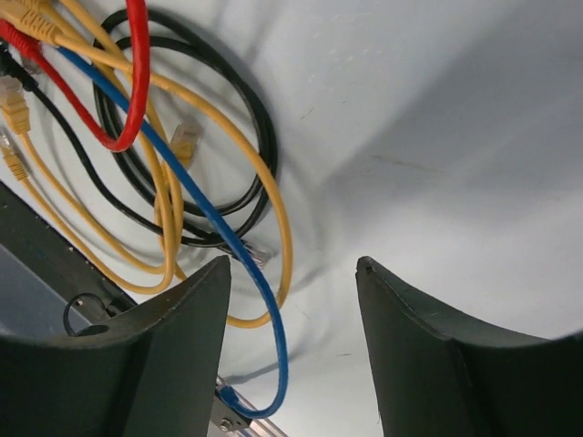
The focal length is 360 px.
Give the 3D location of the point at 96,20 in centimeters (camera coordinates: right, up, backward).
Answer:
(-10.4, 10.4, -18.3)

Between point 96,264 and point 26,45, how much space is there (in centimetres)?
20.0

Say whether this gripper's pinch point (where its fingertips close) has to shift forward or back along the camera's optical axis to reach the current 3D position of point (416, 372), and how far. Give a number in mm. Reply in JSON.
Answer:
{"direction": "back", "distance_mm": 74}

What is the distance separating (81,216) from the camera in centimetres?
30.2

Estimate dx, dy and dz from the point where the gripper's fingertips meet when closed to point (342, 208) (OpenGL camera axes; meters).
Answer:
(0.026, 0.024, -0.042)

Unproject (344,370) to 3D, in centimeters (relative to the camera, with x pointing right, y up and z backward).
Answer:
(3.8, -11.5, -27.2)

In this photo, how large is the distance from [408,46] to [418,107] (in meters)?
0.024

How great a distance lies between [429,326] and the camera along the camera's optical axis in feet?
0.245

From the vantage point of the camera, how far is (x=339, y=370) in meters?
0.275

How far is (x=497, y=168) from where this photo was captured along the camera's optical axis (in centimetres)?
14.7

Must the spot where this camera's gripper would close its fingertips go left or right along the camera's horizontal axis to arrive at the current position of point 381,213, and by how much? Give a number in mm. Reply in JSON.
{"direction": "right", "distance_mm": 45}

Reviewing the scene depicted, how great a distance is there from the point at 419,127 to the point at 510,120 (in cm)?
3.4

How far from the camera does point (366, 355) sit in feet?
0.826

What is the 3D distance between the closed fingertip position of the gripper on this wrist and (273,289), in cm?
11.0

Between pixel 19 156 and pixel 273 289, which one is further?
pixel 19 156

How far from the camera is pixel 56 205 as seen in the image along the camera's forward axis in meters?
0.324

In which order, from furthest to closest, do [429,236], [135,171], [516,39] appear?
[135,171] > [429,236] > [516,39]

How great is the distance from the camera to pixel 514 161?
0.143m

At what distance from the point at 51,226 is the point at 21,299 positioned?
0.242 m

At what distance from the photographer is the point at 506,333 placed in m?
0.070

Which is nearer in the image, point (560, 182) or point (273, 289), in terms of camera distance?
point (560, 182)

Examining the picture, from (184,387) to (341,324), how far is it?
0.563 feet

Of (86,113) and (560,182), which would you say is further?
(86,113)

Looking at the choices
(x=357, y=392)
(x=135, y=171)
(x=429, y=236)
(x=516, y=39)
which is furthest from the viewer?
(x=357, y=392)

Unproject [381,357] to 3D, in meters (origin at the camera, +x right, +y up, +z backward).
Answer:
(0.026, -0.041, -0.106)

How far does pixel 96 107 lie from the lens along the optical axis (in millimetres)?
225
